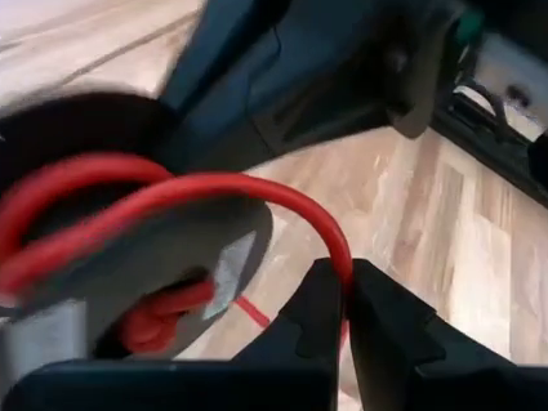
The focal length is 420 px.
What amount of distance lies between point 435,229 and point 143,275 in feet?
0.96

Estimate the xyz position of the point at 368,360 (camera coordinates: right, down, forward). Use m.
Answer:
(0.018, 0.029, 0.078)

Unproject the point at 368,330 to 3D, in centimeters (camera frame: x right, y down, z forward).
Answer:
(1.8, 2.3, 7.7)

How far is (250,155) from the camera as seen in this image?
4.08 inches

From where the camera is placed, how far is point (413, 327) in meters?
0.07

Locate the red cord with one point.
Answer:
(200,193)

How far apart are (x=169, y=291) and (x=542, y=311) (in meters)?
0.34

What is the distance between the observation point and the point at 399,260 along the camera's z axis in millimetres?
293

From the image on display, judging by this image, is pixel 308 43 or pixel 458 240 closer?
pixel 308 43

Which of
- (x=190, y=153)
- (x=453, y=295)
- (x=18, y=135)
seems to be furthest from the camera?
(x=453, y=295)

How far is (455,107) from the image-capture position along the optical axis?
43.0 cm

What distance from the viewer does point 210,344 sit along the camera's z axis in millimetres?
206

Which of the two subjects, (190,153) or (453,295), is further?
(453,295)

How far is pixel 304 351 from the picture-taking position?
0.200 ft

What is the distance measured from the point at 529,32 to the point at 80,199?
9.7cm

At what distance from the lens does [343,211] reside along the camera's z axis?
0.986ft

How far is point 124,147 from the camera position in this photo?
0.09m
